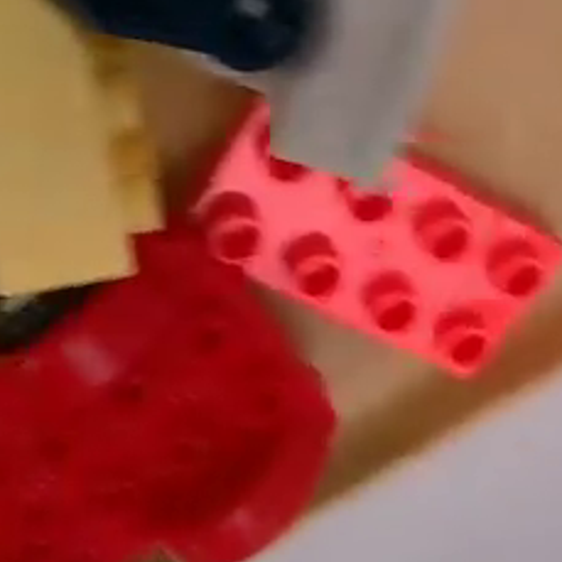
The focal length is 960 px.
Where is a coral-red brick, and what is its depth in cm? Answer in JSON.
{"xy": [379, 246], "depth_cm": 16.7}
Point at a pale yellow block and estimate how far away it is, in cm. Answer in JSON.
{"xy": [25, 123], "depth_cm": 13.0}
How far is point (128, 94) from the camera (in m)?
0.14
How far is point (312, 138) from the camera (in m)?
0.13
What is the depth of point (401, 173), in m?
0.16
